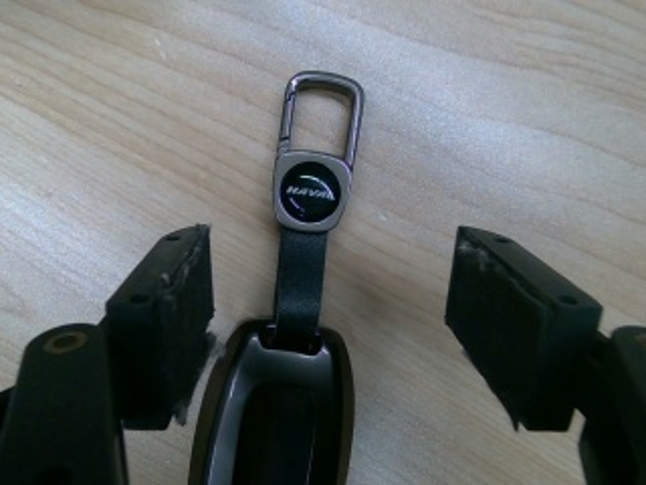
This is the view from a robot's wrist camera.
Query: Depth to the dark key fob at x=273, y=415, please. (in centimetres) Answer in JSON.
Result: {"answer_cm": 10.8}
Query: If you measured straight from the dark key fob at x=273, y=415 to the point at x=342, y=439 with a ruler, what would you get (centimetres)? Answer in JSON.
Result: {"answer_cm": 1.8}
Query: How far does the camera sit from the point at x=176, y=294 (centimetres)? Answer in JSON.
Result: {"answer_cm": 7.4}
